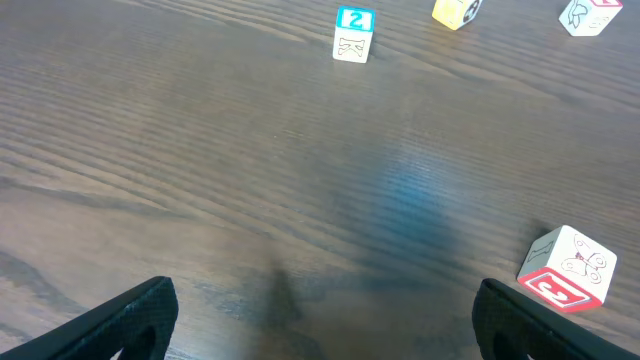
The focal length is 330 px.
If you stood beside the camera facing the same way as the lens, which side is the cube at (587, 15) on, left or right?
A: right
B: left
A
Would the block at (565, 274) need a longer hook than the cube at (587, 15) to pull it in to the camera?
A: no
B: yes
A
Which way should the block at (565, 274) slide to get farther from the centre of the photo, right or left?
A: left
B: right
B
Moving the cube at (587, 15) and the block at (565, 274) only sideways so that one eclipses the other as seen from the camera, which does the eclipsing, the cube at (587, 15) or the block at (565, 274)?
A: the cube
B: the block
B
